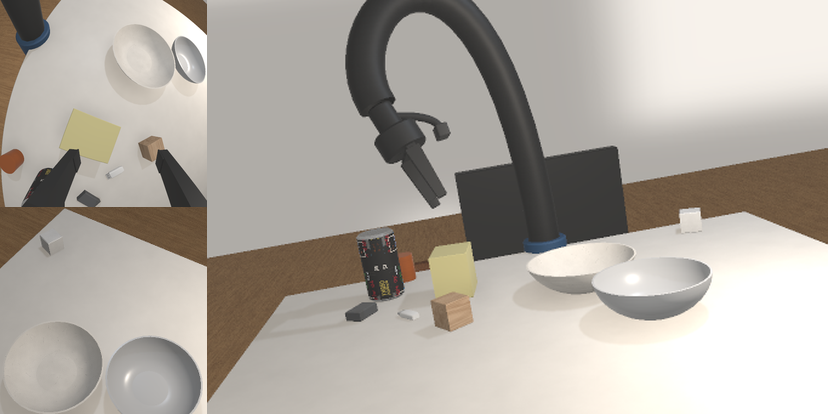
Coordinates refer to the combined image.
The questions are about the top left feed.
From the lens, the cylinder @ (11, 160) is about seven inches away.
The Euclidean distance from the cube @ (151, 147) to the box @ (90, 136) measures six inches.
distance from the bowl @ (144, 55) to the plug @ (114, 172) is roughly twelve inches
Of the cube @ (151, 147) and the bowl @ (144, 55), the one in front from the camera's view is the cube.
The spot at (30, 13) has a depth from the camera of six inches.
